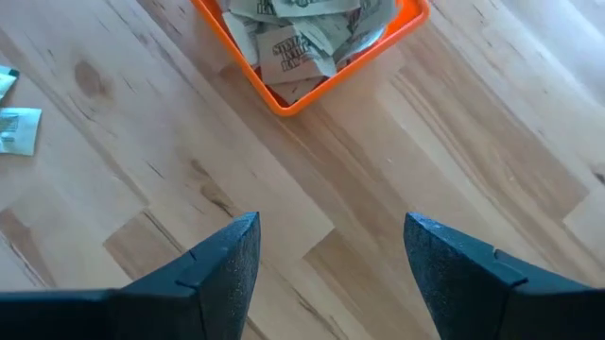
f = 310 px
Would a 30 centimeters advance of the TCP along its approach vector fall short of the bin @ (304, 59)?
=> No.
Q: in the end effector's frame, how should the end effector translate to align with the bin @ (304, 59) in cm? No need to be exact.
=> Left by 1 centimeter / up by 5 centimeters.
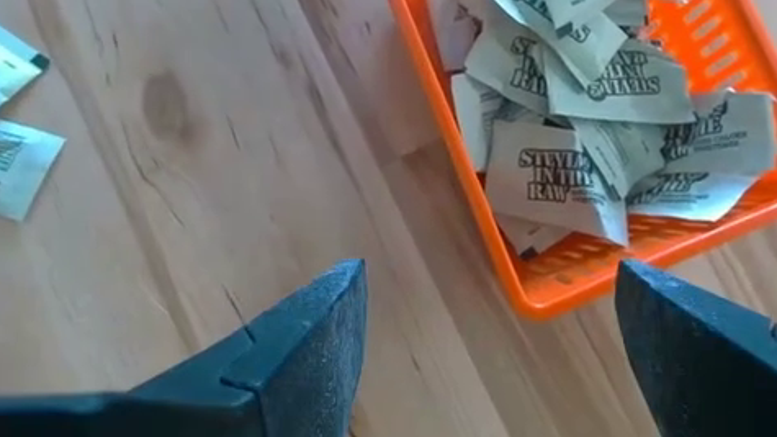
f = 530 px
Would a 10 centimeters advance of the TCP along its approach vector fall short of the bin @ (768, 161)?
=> No.
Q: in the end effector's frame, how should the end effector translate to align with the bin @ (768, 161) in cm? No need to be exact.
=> Right by 9 centimeters / up by 0 centimeters.
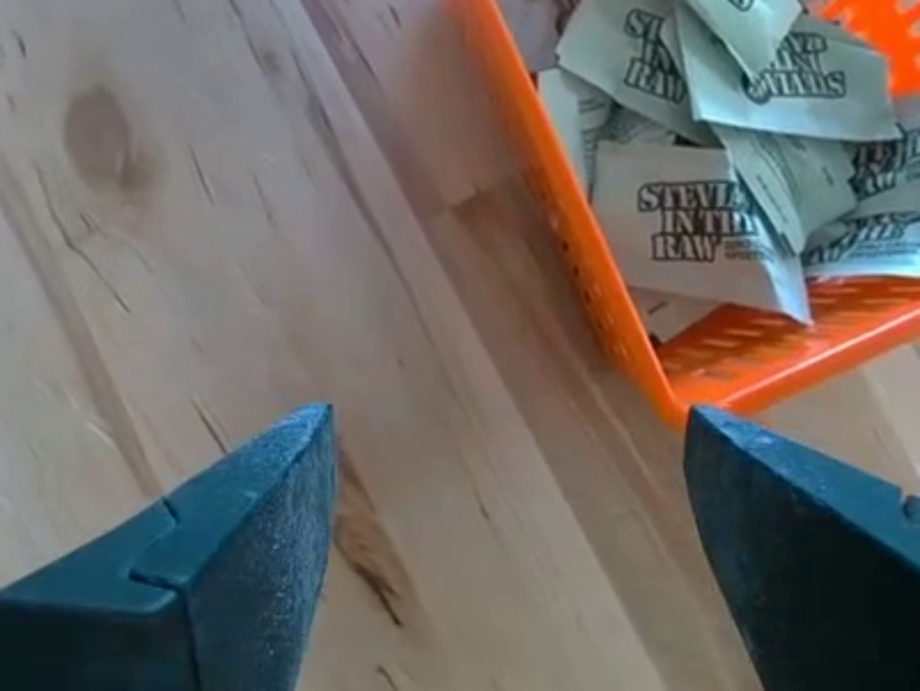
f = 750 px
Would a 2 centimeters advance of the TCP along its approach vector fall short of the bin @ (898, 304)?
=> Yes.
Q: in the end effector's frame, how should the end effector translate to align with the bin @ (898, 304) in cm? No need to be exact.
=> Right by 8 centimeters / up by 0 centimeters.
